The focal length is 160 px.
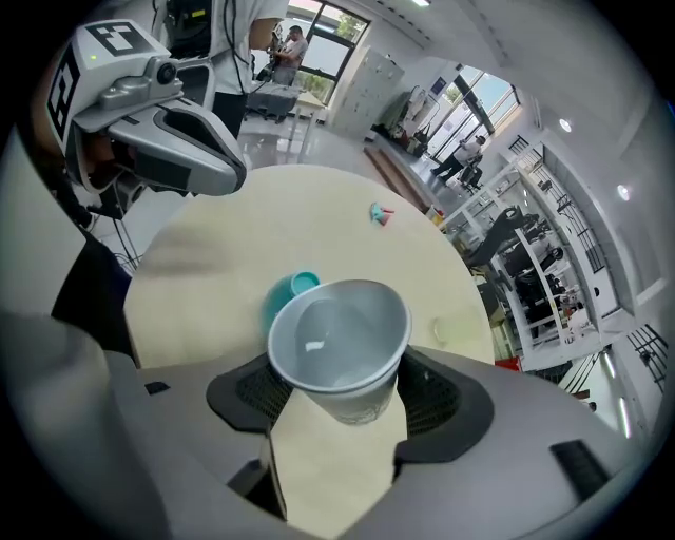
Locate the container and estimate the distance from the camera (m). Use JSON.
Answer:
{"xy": [285, 296], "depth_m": 0.127}

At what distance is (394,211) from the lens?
20.41 inches

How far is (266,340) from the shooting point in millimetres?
206

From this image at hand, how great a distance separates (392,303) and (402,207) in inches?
22.51

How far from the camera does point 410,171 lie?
106.23 inches

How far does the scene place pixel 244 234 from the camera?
0.264 meters

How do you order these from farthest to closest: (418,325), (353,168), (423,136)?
(423,136)
(353,168)
(418,325)

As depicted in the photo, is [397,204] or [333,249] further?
[397,204]

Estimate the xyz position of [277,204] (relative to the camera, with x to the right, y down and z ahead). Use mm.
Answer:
(-150, -147, 329)

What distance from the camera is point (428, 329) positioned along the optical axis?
1.112 feet

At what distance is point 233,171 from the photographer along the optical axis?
85 millimetres

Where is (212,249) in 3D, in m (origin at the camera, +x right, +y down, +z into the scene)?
(-0.225, -0.034, 0.226)

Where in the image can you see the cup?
(340,348)

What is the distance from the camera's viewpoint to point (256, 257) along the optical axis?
0.839ft

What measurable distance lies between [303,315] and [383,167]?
3.200 m

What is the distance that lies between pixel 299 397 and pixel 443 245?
66.0 centimetres

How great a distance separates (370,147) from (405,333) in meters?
4.094

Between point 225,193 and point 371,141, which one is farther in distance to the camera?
point 371,141

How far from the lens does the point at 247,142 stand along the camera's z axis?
1706mm
